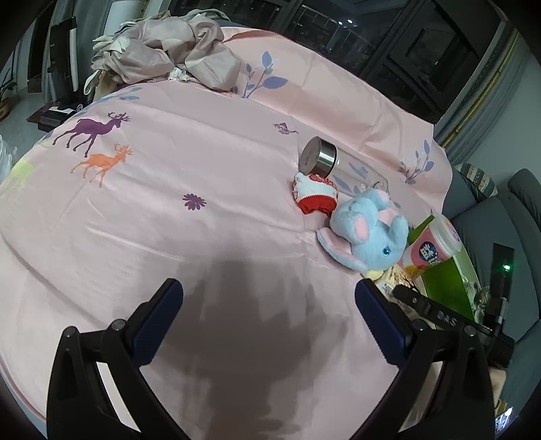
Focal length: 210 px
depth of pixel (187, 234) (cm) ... 17.7
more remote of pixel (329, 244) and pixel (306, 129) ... pixel (306, 129)
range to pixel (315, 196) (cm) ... 25.4
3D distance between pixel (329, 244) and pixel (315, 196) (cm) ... 6.4
